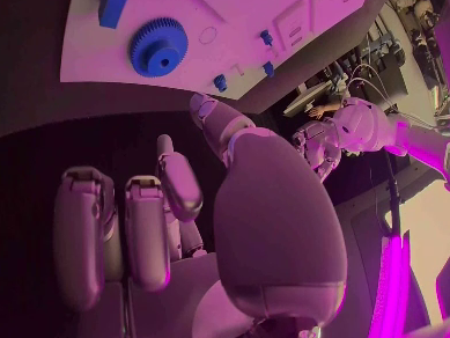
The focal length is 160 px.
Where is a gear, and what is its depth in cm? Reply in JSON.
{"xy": [160, 48], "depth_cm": 12.5}
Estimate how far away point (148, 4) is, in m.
0.10
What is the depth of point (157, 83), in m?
0.20
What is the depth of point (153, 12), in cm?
10.6
